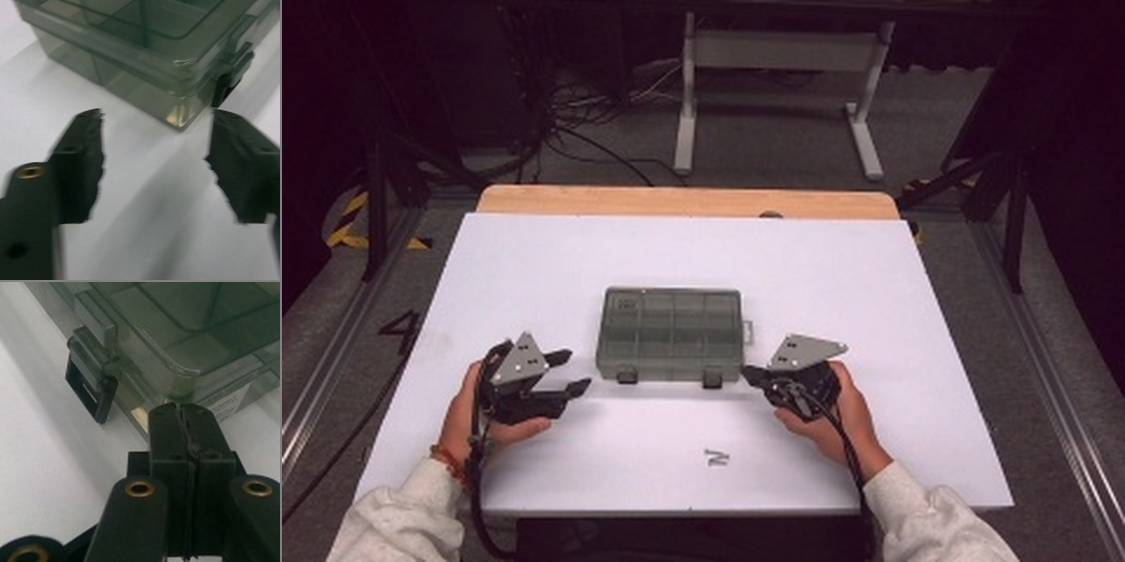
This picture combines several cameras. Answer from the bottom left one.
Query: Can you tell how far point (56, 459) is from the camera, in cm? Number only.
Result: 13.6
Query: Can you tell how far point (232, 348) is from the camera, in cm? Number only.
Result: 11.0
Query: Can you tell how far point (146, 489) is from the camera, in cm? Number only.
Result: 7.2
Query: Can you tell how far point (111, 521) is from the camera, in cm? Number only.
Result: 6.2
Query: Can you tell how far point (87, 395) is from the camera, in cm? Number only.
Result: 14.4
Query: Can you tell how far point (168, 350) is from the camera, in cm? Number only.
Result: 10.7
